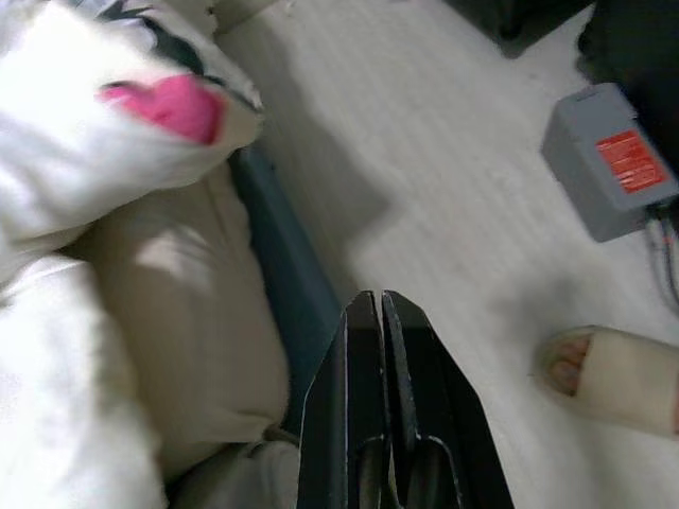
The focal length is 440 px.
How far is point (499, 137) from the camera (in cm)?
75.6
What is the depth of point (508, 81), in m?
0.80
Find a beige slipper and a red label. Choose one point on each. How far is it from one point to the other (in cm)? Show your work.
Beige slipper: at (610, 376), depth ≈ 54.5 cm
Red label: at (613, 158), depth ≈ 56.1 cm
Difference across the image ≈ 28.0 cm
Depth difference = 56.1 - 54.5 = 1.6 cm
Total distance = √(difference across the image² + depth difference²) = √(28.0² + 1.6²) = 28.0 cm
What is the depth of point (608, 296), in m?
0.61
